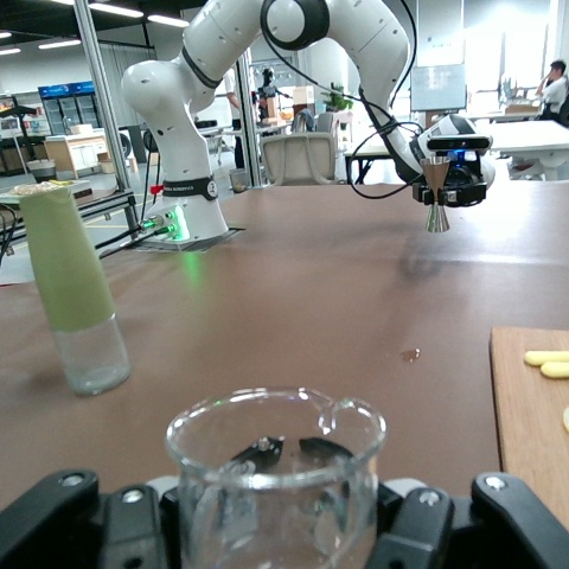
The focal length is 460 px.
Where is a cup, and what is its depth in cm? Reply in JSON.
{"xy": [279, 462], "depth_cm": 12.2}
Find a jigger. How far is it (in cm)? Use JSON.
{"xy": [436, 165], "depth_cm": 76.0}
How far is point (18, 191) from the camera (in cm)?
48.0
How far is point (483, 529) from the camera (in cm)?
10.0
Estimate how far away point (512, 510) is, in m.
0.103
